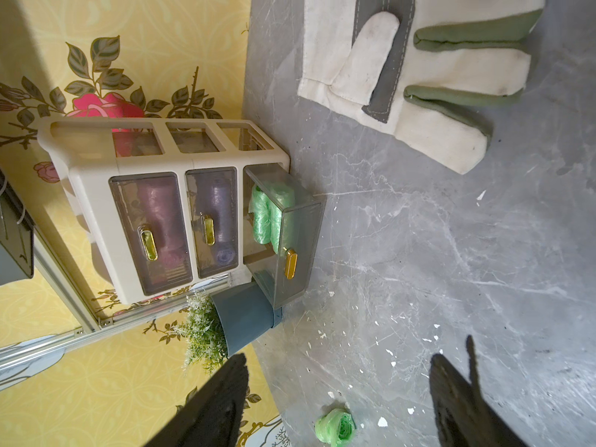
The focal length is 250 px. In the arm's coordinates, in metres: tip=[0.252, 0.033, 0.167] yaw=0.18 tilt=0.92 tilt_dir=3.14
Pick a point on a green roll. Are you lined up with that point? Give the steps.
Green roll: pixel (335, 427)
Going straight down, the gripper lands at: (505, 253)
Error right in the picture ≈ -0.170 m
Error up in the picture ≈ -0.343 m
Picture right, in the arm's axes = (cos(yaw), sin(yaw)) = (cos(0.18), sin(0.18)) = (0.984, 0.179)
Picture up, in the arm's axes = (-sin(yaw), cos(yaw)) = (-0.179, 0.984)
Move = error right * picture right + error up * picture up = -0.170 * (0.984, 0.179) + (-0.343) * (-0.179, 0.984) = (-0.106, -0.368) m
New position = tip + move = (0.252, 0.033) + (-0.106, -0.368) = (0.146, -0.335) m
Distance to move = sqrt((-0.106)^2 + (-0.368)^2) = 0.383 m
Lined up (within 0.02 m)? 0.383 >= 0.02, so no
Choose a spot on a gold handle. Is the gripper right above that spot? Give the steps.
Gold handle: pixel (290, 269)
Going straight down, the gripper lands at: (505, 253)
Error right in the picture ≈ -0.242 m
Error up in the picture ≈ -0.096 m
Picture right, in the arm's axes = (cos(yaw), sin(yaw)) = (cos(0.18), sin(0.18)) = (0.984, 0.179)
Picture up, in the arm's axes = (-sin(yaw), cos(yaw)) = (-0.179, 0.984)
Move = error right * picture right + error up * picture up = -0.242 * (0.984, 0.179) + (-0.096) * (-0.179, 0.984) = (-0.221, -0.138) m
New position = tip + move = (0.252, 0.033) + (-0.221, -0.138) = (0.031, -0.105) m
Distance to move = sqrt((-0.221)^2 + (-0.138)^2) = 0.261 m
Lined up (within 0.02 m)? 0.261 >= 0.02, so no
